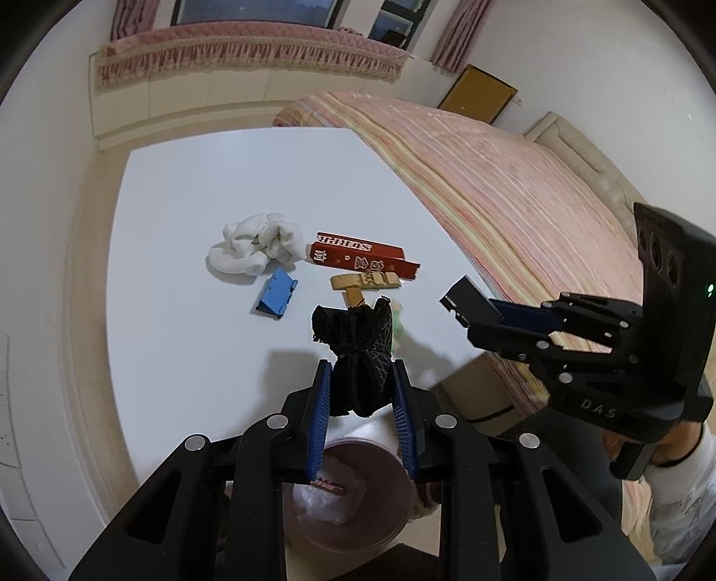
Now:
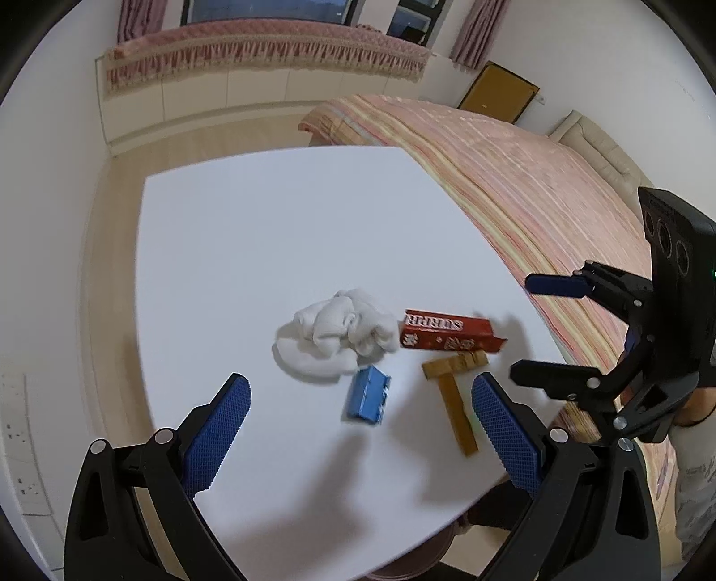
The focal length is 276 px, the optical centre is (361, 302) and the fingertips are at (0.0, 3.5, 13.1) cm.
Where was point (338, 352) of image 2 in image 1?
[251, 253]
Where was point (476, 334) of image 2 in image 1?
[386, 257]
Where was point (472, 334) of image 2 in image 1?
[381, 256]
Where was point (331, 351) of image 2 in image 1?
[244, 251]
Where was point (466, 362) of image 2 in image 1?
[375, 279]
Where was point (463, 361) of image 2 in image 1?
[371, 278]
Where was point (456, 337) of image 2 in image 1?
[364, 257]
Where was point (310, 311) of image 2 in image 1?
[234, 223]
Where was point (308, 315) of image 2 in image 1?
[232, 226]
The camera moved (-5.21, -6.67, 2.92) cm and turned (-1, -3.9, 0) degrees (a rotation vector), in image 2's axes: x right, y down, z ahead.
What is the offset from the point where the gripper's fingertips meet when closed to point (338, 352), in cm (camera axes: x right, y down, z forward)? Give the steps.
In image 1: (251, 253)
Lens distortion: small
With the camera's turn undone = (251, 253) rotated by (1, 3.9, 0) degrees = (272, 249)
Disparity in y = 249 - 352 = -103 px
Pixels from centre = 249 - 302 = -53 px
Depth = (focal length * move down - pixels from centre * move ahead) / disparity = (276 * (-6.67) - (-53) * 2.92) / (-103) = (-1840.92 - (-154.76)) / (-103) = -1686.16 / (-103) = 16.4 cm
Right of the camera = (x - centre x) * depth / focal length = (338 - 361) * 16.4 / 276 = -1.4 cm
Down from the camera = (y - centre y) * depth / focal length = (352 - 302) * 16.4 / 276 = 3.0 cm
From the fingertips = (right, down, depth) - fingertips = (-1.4, 3.0, 16.4) - (0.0, 3.5, 13.1) = (-1.4, -0.5, 3.3) cm
Would closing now pinch that exact spot? no
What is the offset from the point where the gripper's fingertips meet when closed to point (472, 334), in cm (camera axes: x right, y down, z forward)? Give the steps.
In image 1: (381, 256)
Lens distortion: small
With the camera's turn undone = (381, 256) rotated by (1, 3.9, 0) degrees = (400, 251)
Disparity in y = 251 - 334 = -83 px
Pixels from centre = 251 - 302 = -51 px
Depth = (focal length * move down - pixels from centre * move ahead) / disparity = (276 * (-6.67) - (-51) * 2.92) / (-83) = (-1840.92 - (-148.92)) / (-83) = -1692 / (-83) = 20.4 cm
Right of the camera ~ 8.7 cm
Down from the camera ~ 2.5 cm
From the fingertips = (right, down, depth) - fingertips = (8.7, 2.5, 20.4) - (0.0, 3.5, 13.1) = (8.7, -1.0, 7.3) cm
Would closing now pinch that exact spot? no
